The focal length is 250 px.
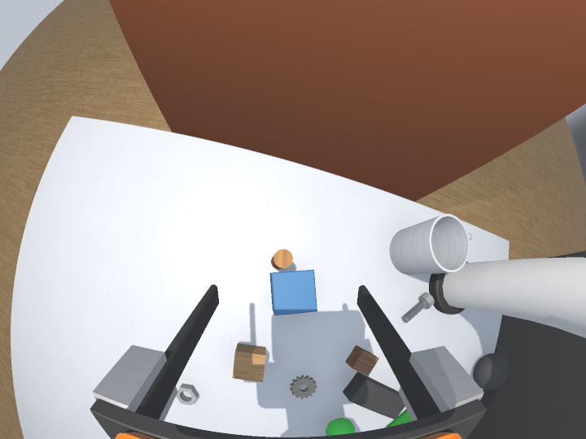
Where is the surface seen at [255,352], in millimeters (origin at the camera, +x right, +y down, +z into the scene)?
(-42, 150, 248)

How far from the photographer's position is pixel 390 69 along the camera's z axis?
35.4 cm

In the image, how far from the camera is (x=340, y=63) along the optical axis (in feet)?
1.24

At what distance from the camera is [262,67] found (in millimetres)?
428

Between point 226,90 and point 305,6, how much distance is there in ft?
0.99

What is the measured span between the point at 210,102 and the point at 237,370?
606 mm

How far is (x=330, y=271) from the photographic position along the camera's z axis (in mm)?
308

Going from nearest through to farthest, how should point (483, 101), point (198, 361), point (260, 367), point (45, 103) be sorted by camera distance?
point (260, 367)
point (198, 361)
point (483, 101)
point (45, 103)

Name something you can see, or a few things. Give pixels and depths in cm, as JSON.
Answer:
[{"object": "mug", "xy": [418, 246], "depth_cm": 25.6}, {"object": "bolt", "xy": [422, 303], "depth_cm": 29.8}, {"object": "gear", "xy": [299, 383], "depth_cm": 26.4}, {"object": "nut", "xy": [185, 398], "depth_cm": 23.9}, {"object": "cylinder", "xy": [282, 259], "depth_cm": 24.1}, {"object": "cube", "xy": [293, 292], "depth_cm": 25.1}]

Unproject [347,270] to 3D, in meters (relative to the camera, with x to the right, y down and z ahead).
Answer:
(0.070, 0.066, 0.311)

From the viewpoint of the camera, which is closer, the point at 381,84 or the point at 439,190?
the point at 381,84

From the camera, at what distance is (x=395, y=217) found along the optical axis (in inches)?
13.27

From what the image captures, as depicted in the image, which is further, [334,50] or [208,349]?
[334,50]

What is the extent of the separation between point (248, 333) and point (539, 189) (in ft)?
9.42

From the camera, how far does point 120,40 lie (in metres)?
1.32

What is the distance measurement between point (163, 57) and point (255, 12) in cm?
26.2

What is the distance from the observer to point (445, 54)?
10.92 inches

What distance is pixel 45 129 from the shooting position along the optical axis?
42.39 inches
